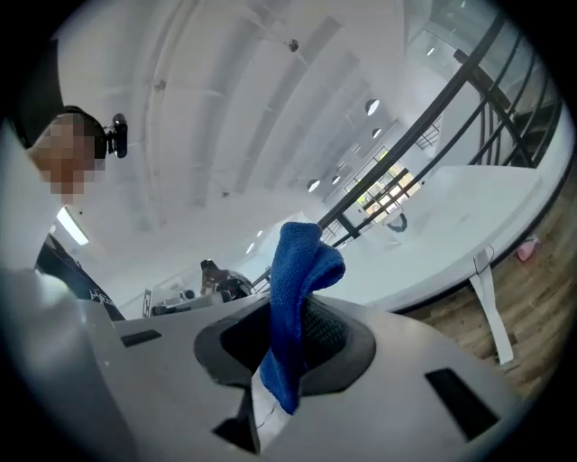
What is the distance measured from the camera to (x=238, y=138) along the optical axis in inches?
129.98

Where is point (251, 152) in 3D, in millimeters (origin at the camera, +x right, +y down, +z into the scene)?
(-1151, -2514, 4045)

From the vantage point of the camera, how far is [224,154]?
11.258 feet

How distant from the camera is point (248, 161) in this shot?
13.885 ft

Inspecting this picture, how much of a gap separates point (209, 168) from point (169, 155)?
1.235 m

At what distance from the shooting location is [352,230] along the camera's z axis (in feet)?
3.568

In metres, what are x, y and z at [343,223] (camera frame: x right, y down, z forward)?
(0.483, -0.058, 1.117)

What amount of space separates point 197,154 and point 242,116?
150.7 cm

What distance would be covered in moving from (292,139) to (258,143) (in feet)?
4.575

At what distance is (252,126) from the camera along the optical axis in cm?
326.6

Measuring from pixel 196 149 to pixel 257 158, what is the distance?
211.9cm

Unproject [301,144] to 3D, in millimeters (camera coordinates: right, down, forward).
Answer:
(566, -3395, 4921)

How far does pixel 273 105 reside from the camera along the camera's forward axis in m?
3.009

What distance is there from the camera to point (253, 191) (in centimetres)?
551.7

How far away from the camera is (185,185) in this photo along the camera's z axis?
3.264m

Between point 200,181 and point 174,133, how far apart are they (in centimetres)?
166.0

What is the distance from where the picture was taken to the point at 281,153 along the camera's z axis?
483.6 centimetres
